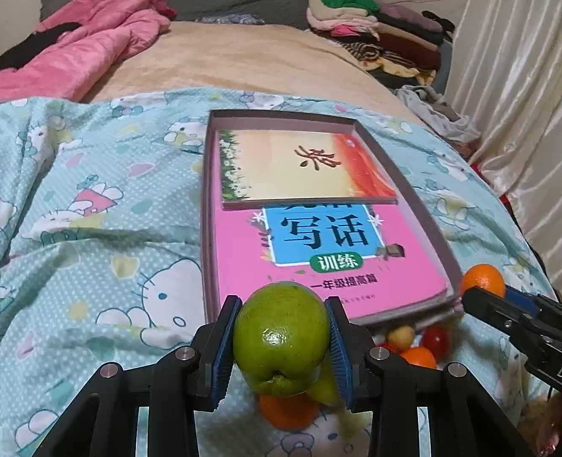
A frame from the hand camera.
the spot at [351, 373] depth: 71 mm
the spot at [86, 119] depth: 302 mm
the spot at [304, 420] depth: 133 mm
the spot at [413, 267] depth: 238 mm
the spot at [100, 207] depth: 216 mm
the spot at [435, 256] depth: 239 mm
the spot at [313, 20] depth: 1392 mm
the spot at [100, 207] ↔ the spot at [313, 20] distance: 1892 mm
